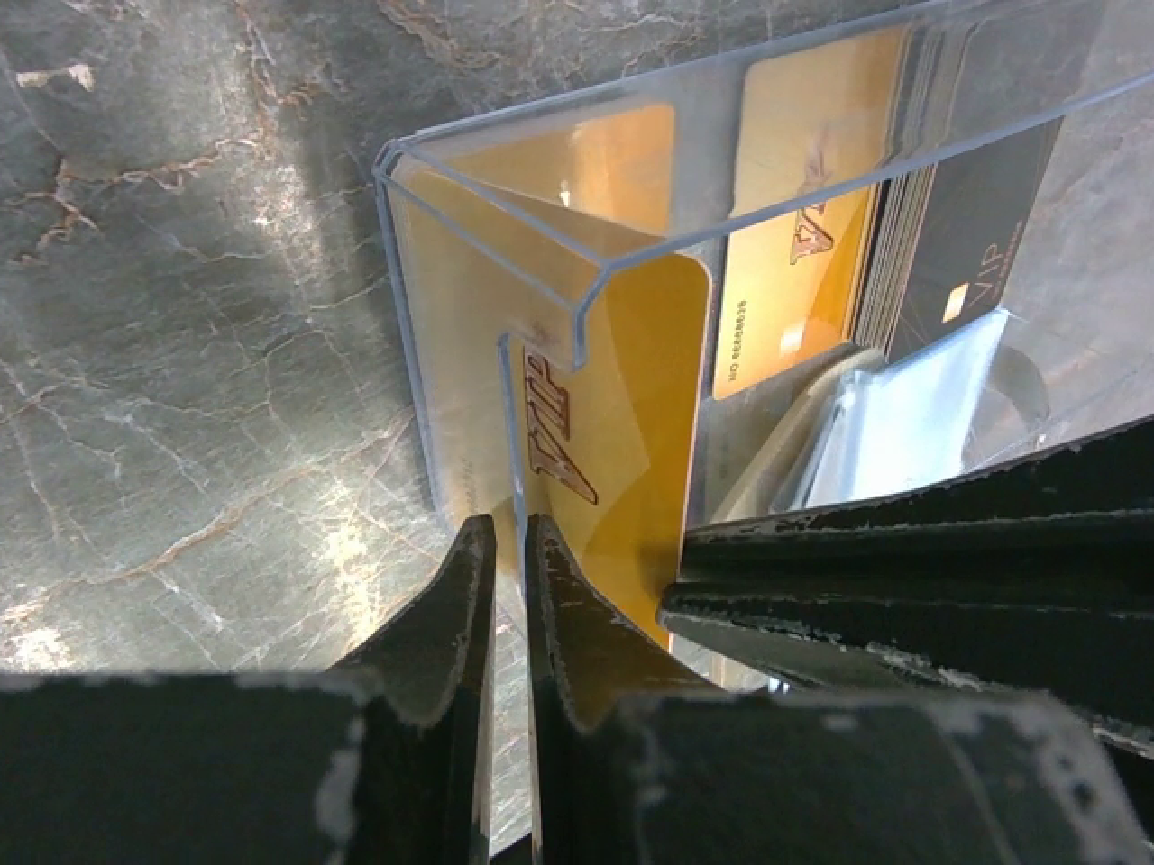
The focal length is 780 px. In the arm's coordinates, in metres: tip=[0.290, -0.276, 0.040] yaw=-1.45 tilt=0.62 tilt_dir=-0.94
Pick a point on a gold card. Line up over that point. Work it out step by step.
Gold card: pixel (815, 109)
Where the gripper would land: (431, 447)
Gap right in the picture ≈ 0.101 m
Gap up in the picture ≈ 0.060 m
Picture right, in the arm's axes = (cos(yaw), sin(yaw)) = (cos(-1.45), sin(-1.45)) = (0.121, -0.993)
Picture up, in the arm's axes = (-sin(yaw), cos(yaw)) = (0.993, 0.121)
Move = gap right × picture right + gap up × picture up = 0.101 × (0.121, -0.993) + 0.060 × (0.993, 0.121) = (0.072, -0.093) m
Goal = tip + move = (0.290, -0.276) + (0.072, -0.093) = (0.362, -0.369) m
Length of the move = √(0.072² + (-0.093)²) = 0.118 m
Lined up before moving (within 0.02 m)? 0.118 ≥ 0.02, so no
